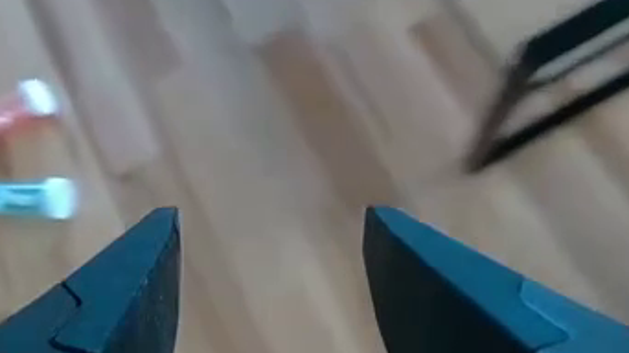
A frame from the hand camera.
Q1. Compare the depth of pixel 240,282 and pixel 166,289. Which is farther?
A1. Pixel 240,282

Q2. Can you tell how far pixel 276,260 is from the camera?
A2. 0.368 m

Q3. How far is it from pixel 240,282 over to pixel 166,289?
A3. 0.285 m

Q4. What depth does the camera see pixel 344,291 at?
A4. 0.361 m

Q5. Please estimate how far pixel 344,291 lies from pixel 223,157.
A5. 0.112 m

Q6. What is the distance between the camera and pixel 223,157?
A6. 0.384 m

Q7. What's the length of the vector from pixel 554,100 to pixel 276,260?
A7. 0.189 m

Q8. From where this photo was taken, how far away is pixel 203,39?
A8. 0.403 m

